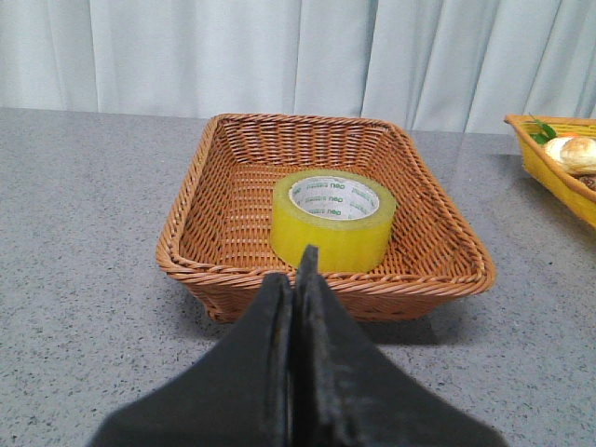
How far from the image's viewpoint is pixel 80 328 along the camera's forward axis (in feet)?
1.100

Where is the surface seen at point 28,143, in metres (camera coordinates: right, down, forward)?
(-0.361, -0.079, 0.615)

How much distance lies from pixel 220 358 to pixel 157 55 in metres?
0.702

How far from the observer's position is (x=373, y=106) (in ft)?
2.504

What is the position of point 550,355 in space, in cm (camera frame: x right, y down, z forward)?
(18.9, 11.4, 34.6)

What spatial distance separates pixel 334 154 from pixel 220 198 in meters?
0.187

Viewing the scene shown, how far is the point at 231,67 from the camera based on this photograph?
0.724 metres

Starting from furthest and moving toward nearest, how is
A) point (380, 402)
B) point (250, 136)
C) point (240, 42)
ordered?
point (240, 42)
point (250, 136)
point (380, 402)

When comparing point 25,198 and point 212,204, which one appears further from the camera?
point 25,198

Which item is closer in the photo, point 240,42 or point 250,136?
point 250,136

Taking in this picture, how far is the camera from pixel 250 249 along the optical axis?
1.382 ft

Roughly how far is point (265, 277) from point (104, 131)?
63.2 centimetres

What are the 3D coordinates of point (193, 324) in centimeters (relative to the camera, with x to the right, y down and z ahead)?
(-8.0, 9.2, 34.6)

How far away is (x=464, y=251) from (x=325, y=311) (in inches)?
11.46

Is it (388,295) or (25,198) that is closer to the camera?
(388,295)

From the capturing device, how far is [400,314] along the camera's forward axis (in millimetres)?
348

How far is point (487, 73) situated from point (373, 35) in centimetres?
20.6

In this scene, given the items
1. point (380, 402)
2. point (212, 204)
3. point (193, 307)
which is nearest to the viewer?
point (380, 402)

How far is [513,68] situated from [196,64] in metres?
0.508

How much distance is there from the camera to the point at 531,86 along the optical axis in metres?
0.769

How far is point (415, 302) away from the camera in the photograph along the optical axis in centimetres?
32.5

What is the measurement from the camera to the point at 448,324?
1.205 feet

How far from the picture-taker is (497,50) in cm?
73.4
